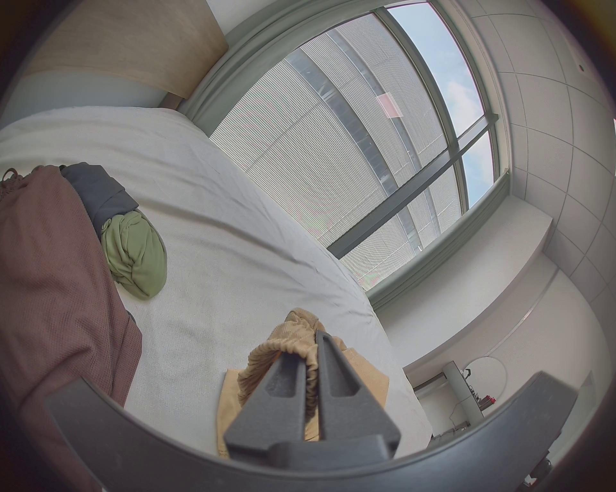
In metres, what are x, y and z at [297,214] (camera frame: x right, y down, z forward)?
(-0.076, -0.258, 1.318)

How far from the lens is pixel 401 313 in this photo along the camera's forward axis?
1765 millimetres

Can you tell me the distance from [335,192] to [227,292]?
3.824 feet

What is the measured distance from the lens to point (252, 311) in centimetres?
32.3

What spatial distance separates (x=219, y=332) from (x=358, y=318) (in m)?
0.775

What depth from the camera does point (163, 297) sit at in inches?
7.59

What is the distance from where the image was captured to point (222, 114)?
0.743 meters

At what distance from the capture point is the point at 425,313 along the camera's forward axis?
1.586m

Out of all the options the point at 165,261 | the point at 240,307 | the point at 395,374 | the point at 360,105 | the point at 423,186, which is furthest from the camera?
the point at 423,186

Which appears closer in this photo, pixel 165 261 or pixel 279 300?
pixel 165 261

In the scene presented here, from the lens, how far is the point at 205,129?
2.512ft

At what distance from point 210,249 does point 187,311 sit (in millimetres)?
157

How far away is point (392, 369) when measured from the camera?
2.265 ft

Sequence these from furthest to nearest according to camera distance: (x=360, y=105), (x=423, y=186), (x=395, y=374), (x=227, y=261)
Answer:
(x=423, y=186)
(x=360, y=105)
(x=395, y=374)
(x=227, y=261)

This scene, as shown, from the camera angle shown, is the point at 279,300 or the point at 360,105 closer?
the point at 279,300

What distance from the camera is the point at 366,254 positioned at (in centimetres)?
158.1

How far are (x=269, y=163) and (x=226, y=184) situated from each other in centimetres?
55.8

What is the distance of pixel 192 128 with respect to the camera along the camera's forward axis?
0.657 meters

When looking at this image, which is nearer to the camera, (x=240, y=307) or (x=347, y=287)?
(x=240, y=307)

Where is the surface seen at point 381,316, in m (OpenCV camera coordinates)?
(0.937, 0.886, 1.898)

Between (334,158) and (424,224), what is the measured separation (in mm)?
1200

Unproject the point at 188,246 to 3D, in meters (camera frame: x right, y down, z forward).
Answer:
(-0.237, 0.000, 0.288)

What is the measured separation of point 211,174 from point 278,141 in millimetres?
632
